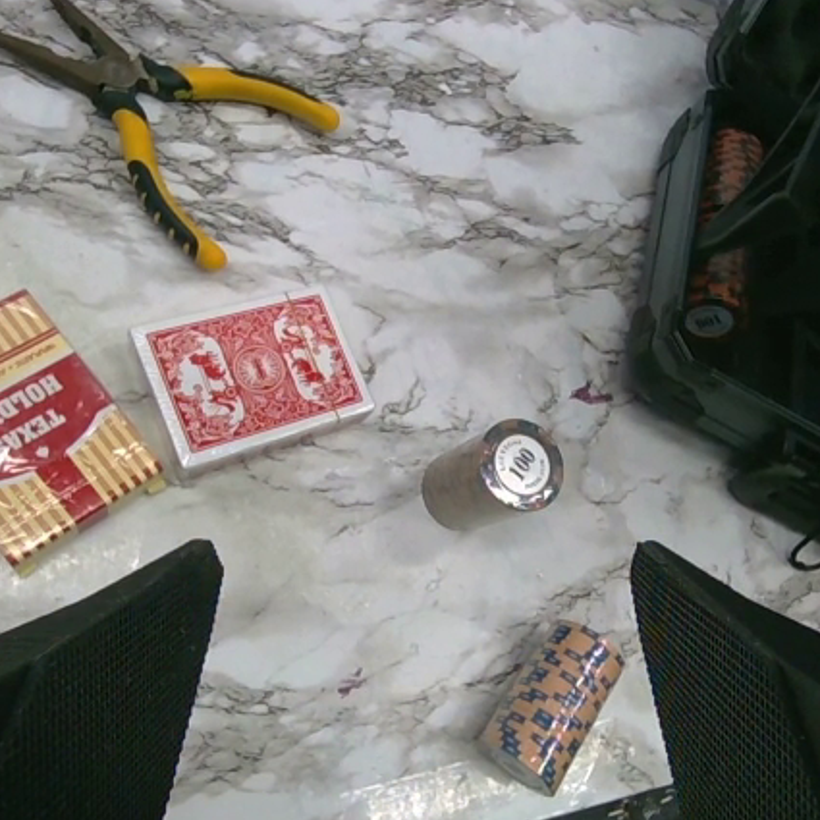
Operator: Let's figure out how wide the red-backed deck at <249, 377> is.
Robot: Approximately 8.8 cm.
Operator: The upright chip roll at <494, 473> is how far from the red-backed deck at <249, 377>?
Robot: Approximately 11.6 cm.
